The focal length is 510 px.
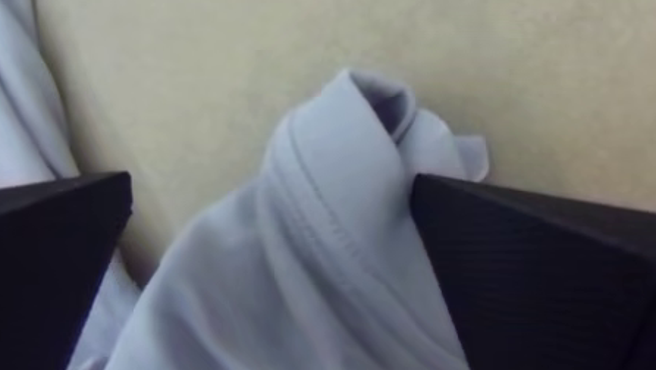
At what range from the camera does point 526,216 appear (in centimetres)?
7.6

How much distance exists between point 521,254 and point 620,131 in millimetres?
112

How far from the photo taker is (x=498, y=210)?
3.31 inches

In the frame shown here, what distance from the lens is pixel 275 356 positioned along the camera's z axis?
14.6 centimetres

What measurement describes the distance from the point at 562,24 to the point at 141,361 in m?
0.17

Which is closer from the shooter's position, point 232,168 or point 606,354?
point 606,354

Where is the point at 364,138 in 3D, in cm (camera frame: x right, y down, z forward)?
(0.9, -1.1, 11.8)

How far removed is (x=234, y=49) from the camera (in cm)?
16.4

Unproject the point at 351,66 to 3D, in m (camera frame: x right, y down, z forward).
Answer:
(0.008, -0.039, 0.162)

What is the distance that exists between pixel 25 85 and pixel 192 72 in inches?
2.62

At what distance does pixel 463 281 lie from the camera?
0.324ft

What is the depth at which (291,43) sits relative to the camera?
6.41 inches

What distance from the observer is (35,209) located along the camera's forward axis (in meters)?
0.07

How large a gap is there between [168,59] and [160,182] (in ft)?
0.14

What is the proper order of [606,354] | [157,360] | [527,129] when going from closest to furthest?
[606,354]
[157,360]
[527,129]

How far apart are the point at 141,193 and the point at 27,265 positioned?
4.06 inches

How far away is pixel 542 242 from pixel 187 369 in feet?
0.36

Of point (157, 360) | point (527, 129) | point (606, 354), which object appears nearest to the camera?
point (606, 354)

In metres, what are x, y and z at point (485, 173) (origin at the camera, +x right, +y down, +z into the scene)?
(0.051, -0.002, 0.160)

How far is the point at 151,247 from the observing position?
0.565 ft

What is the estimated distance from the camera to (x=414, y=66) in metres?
0.16

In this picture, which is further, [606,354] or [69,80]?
[69,80]

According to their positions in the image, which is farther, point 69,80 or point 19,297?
point 69,80
